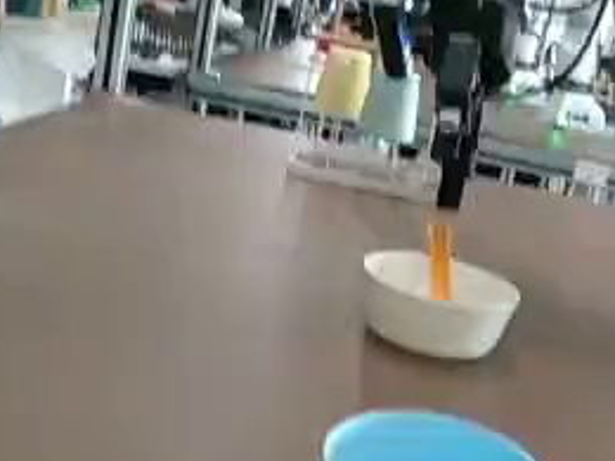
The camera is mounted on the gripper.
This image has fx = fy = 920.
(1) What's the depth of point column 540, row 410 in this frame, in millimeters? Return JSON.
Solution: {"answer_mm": 583}
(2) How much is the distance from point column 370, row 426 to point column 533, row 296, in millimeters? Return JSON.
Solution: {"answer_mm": 547}
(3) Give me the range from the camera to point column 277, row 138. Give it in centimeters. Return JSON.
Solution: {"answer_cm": 146.3}
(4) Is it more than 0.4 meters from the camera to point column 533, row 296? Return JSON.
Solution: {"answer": true}
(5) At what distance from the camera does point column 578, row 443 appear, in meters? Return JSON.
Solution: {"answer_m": 0.542}
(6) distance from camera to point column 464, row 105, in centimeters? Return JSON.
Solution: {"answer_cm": 111.5}
